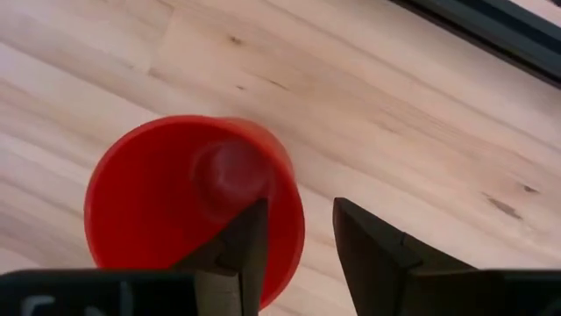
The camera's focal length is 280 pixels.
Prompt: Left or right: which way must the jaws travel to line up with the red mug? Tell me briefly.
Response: Easy: left.

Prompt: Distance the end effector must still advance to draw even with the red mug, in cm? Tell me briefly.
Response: Close to 7.3 cm.

